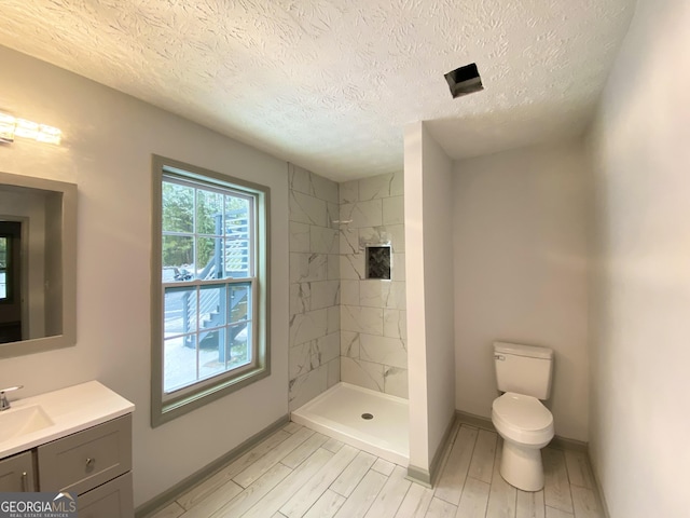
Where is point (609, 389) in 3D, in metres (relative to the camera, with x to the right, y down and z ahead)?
(1.47, 0.72, 1.57)

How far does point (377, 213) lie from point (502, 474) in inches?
95.5

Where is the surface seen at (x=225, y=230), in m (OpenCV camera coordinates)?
(-0.95, -0.23, 2.25)

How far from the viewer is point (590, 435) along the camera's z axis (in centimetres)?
207

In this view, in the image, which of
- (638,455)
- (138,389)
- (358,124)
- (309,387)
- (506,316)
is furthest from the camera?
(309,387)

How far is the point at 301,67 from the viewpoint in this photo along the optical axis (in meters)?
1.36

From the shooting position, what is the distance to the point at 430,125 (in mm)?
1983

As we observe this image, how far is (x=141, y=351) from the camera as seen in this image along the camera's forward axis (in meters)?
1.64

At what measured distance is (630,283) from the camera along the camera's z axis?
1.26 m

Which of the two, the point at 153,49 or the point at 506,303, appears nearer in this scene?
the point at 153,49

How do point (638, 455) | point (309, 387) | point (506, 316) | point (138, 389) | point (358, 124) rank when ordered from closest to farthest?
1. point (638, 455)
2. point (138, 389)
3. point (358, 124)
4. point (506, 316)
5. point (309, 387)

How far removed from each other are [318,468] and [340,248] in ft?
6.96

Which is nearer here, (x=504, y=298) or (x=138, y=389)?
(x=138, y=389)

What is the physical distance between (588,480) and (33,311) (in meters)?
3.35

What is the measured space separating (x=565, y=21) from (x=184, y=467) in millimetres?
3051

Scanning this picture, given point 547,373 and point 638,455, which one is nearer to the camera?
point 638,455

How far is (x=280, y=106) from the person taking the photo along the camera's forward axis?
1.71 meters

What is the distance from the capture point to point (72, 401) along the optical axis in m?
1.24

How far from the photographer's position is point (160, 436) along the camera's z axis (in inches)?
67.5

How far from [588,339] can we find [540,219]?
97 centimetres

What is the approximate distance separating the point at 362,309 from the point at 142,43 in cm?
273

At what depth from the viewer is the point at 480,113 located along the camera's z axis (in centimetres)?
183

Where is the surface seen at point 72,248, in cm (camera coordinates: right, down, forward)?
(-134, -5, 139)
